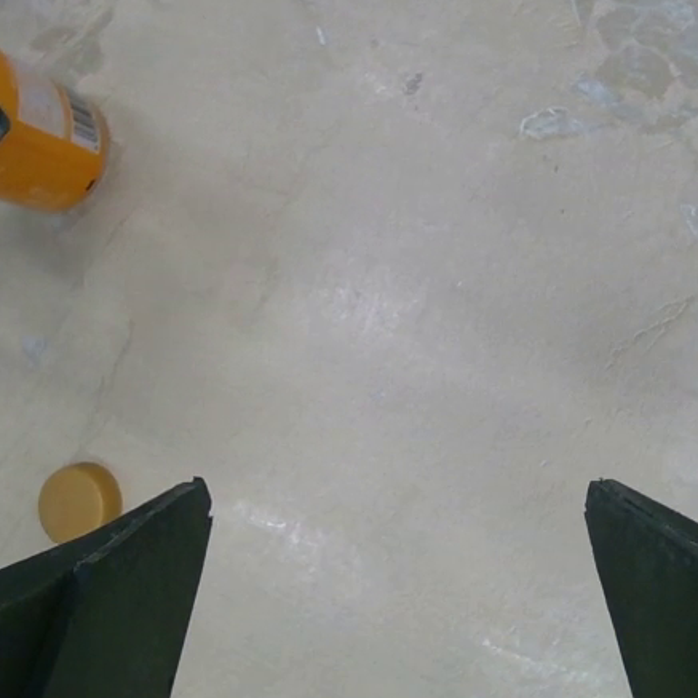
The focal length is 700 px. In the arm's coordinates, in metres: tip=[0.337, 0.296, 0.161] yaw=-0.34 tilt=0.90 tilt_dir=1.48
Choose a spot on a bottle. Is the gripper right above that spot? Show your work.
Bottle: pixel (40, 173)
Spot straight below the gripper: (502, 466)
Gap right in the picture ≈ -0.202 m
Gap up in the picture ≈ 0.131 m
Picture right, in the arm's axes = (cos(yaw), sin(yaw)) = (cos(-0.34), sin(-0.34)) = (0.943, -0.333)
Picture up, in the arm's axes = (-sin(yaw), cos(yaw)) = (0.333, 0.943)
Move = gap right * picture right + gap up * picture up = -0.202 * (0.943, -0.333) + 0.131 * (0.333, 0.943) = (-0.147, 0.191) m
New position = tip + move = (0.337, 0.296) + (-0.147, 0.191) = (0.190, 0.487) m
Distance to move = sqrt((-0.147)^2 + 0.191^2) = 0.241 m
Lined up (within 0.02 m)? 0.241 >= 0.02, so no
